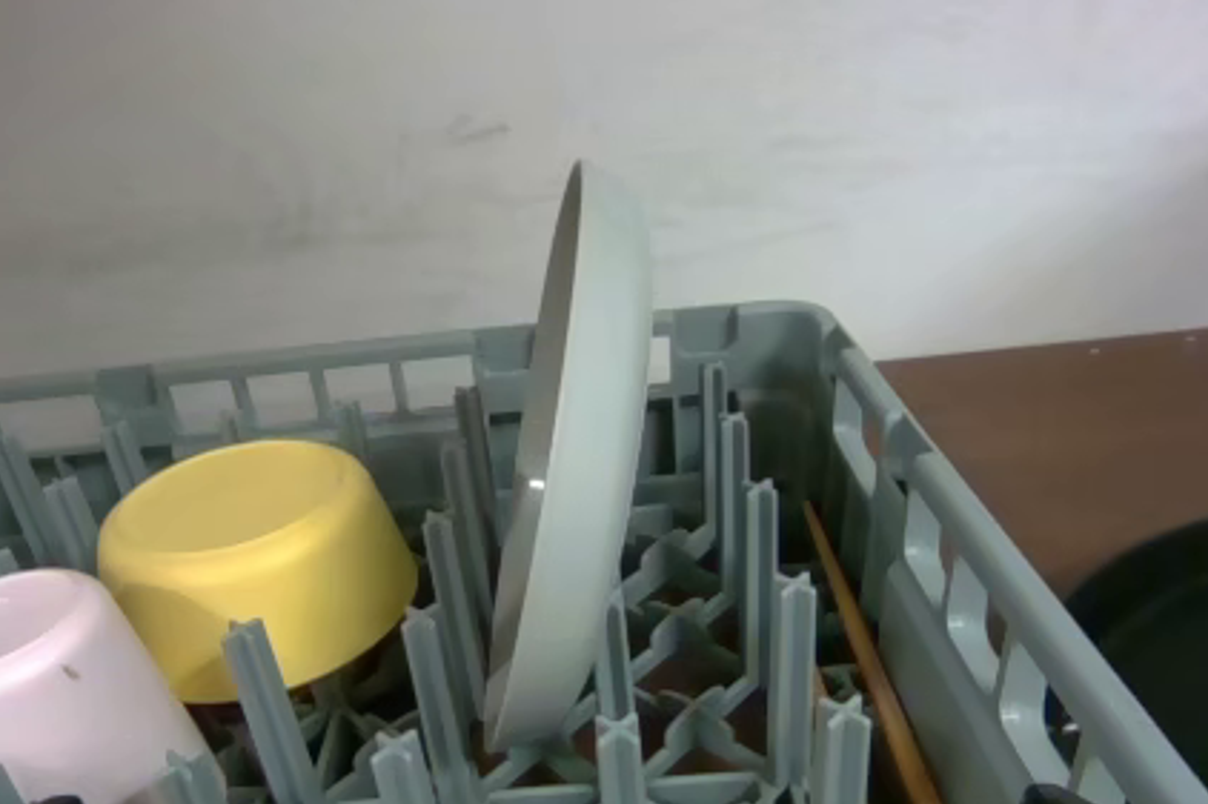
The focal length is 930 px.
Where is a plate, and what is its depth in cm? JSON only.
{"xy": [573, 459], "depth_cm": 21.1}
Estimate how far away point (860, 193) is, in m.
0.566
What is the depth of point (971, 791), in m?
0.262
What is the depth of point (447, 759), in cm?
31.3
